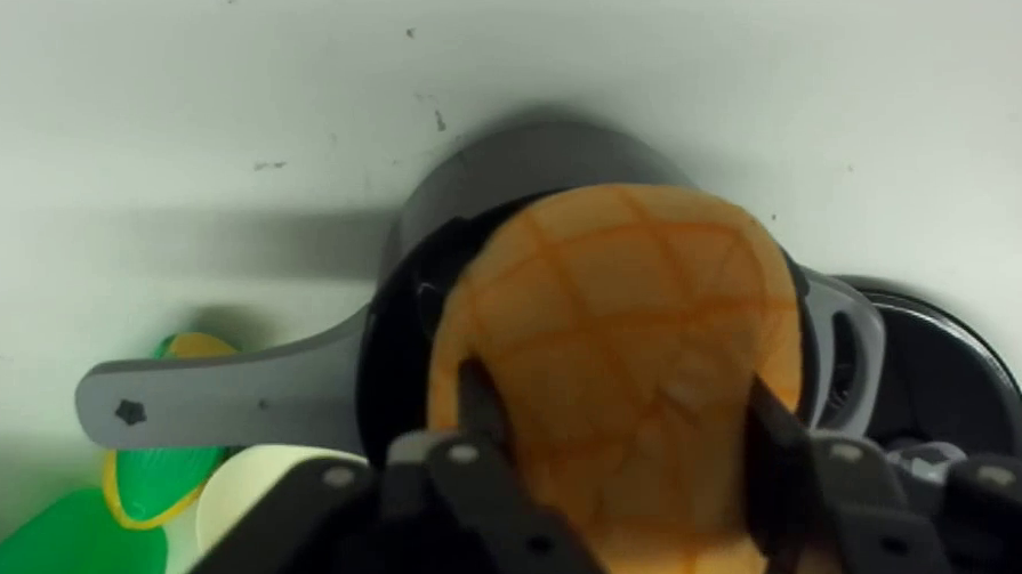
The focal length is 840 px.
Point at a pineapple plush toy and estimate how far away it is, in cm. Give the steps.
Position in the image: (622, 350)
Endpoints: (434, 344), (746, 410)
Size in the image = √((746 − 434)² + (410 − 344)²) = 319 px
Real size ≈ 5.8 cm
Distance = focal length × real size / size in the image = 840 × 5.8 / 319 = 15.3 cm
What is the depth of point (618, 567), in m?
0.140
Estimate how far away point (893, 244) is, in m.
0.275
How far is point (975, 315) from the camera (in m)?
0.284
